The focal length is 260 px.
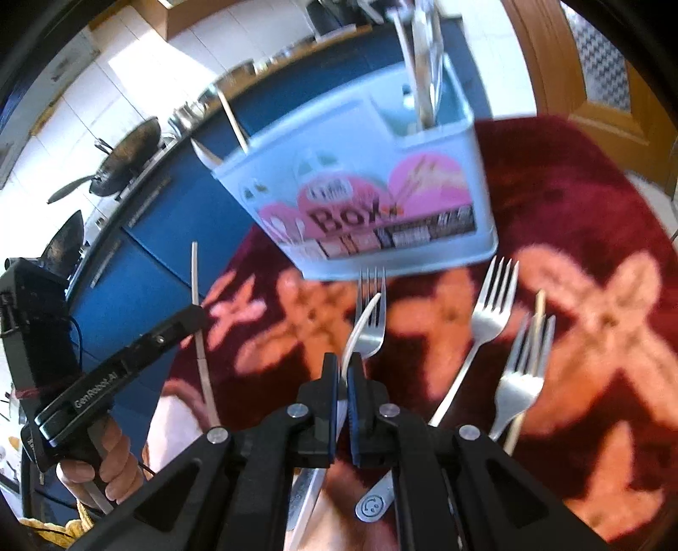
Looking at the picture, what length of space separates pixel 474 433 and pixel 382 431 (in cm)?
3.0

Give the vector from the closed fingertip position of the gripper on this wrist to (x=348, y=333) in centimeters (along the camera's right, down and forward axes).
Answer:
(0.5, -0.7, 6.4)

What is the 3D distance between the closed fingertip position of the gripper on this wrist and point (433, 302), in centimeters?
8.3

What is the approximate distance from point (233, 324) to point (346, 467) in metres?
0.202

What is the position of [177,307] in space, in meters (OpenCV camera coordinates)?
(-0.448, 0.037, 0.618)

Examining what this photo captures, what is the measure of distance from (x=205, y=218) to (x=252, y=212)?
0.469 m

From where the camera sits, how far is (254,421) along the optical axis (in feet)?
0.598

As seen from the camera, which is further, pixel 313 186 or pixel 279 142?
pixel 313 186

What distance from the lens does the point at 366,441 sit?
70 millimetres

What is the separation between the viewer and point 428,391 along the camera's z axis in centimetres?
13.7

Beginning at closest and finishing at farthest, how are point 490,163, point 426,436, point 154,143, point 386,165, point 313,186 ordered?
1. point 426,436
2. point 386,165
3. point 313,186
4. point 490,163
5. point 154,143

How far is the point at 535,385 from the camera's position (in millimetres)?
100

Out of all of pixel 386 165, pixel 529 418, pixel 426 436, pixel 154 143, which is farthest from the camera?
pixel 154 143

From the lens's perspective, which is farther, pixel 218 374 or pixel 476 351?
pixel 218 374

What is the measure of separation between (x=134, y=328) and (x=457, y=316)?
0.766 m

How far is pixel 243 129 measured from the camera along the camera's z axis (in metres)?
0.523

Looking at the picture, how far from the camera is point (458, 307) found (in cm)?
16.0

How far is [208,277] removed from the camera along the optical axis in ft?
2.106

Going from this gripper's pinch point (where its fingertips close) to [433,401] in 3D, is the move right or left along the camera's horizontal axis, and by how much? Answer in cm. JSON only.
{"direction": "right", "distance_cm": 5.2}

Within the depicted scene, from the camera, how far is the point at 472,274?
0.172 m

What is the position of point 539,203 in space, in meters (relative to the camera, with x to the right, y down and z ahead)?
(0.178, -0.081, 0.171)

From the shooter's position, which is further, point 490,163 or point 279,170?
point 490,163

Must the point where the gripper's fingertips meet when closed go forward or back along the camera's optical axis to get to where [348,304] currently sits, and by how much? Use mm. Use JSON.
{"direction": "forward", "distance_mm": 81}

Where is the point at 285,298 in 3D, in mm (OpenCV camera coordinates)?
(-55, 4, 258)

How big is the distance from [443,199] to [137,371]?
0.687 feet

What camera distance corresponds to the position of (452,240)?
0.557 feet

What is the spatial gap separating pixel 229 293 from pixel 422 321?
0.257m
